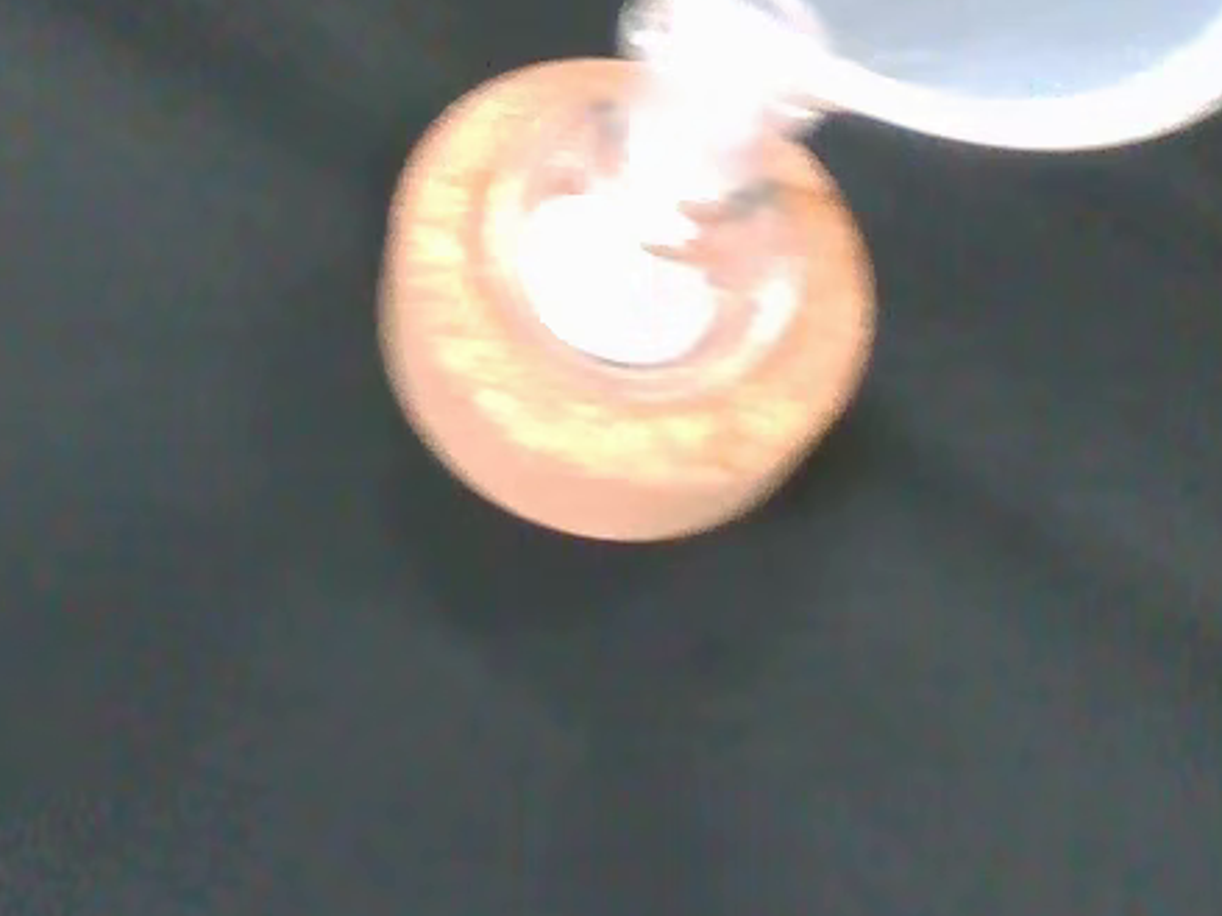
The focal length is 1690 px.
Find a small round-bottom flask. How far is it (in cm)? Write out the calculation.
Position in the image: (633, 293)
Endpoints: (569, 62), (678, 534)
Size in pixels = √((678 − 569)² + (534 − 62)²) = 484 px
Real size ≈ 8.2 cm
Depth = focal length × real size / size in pixels = 1690 × 8.2 / 484 = 28.6 cm
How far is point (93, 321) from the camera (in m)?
0.28
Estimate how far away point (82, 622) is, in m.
0.26
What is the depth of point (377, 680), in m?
0.27
